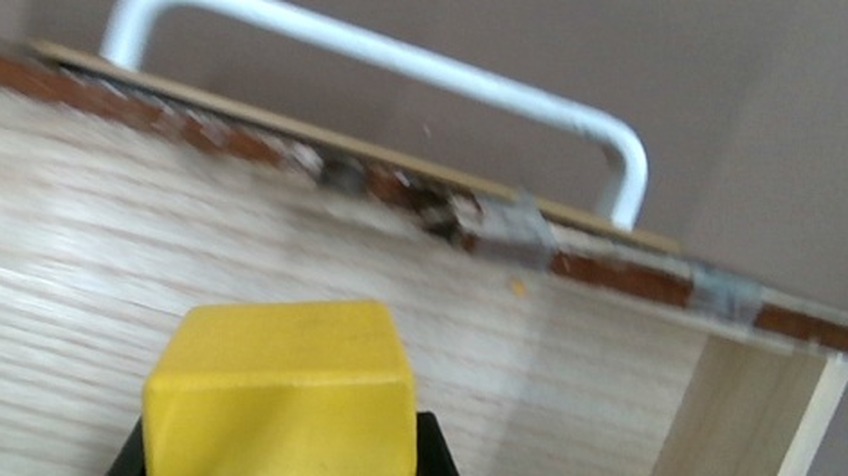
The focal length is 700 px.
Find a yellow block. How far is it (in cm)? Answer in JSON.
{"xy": [280, 404], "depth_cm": 12.6}
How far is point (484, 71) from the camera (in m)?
0.341
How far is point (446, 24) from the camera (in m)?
0.334
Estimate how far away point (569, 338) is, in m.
0.256
